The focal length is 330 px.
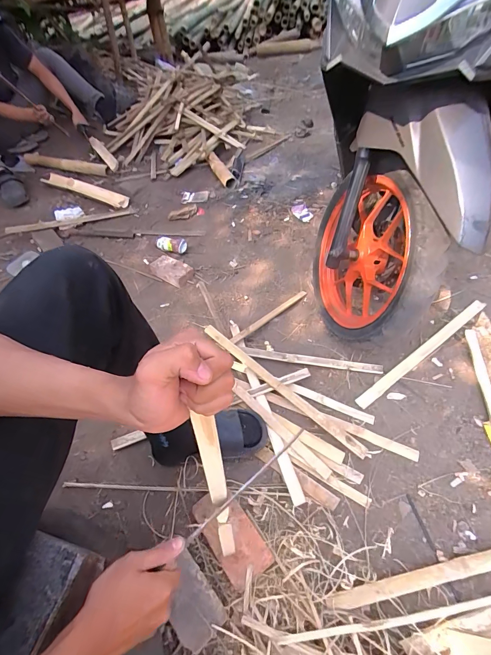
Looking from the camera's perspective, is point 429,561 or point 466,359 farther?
point 466,359

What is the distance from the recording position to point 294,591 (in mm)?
595

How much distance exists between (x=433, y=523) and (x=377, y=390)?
307mm

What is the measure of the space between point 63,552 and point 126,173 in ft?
6.092

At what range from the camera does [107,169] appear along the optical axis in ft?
5.866

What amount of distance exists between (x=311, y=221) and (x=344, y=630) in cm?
124.5

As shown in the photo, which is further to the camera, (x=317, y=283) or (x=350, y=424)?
(x=317, y=283)

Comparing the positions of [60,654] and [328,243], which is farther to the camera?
[328,243]

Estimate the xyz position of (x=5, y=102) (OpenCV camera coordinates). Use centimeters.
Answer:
(-144.4, -135.2, 198.1)

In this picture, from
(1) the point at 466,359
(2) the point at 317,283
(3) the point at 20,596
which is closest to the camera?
(3) the point at 20,596

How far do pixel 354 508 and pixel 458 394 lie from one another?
1.350ft

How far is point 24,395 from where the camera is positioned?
0.293 m

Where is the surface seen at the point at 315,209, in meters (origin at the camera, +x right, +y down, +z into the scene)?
(0.302, -0.508, 1.415)

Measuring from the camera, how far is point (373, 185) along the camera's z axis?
0.827 metres

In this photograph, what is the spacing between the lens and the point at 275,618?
1.902 ft

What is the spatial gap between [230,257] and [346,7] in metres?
0.758

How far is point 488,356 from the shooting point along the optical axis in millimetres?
915

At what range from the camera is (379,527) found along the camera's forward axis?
66.7 centimetres

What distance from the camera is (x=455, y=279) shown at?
1.110 metres

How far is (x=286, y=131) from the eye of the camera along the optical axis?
6.913ft

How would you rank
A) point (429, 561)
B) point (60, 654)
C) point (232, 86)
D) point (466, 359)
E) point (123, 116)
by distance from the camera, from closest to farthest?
point (60, 654) → point (429, 561) → point (466, 359) → point (123, 116) → point (232, 86)

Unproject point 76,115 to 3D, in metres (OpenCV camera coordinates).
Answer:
(-1.102, -1.377, 2.145)

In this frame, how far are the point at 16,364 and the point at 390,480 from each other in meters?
0.737
